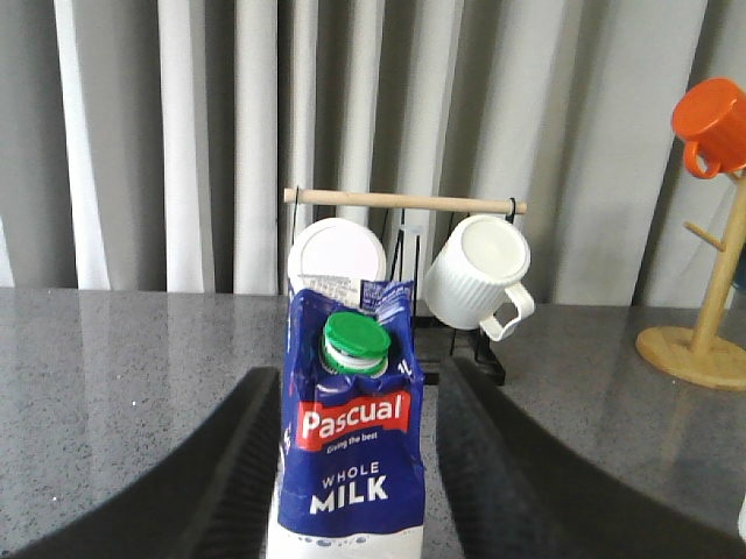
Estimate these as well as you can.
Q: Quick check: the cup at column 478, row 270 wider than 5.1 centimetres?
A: yes
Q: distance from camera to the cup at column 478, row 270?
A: ~51 centimetres
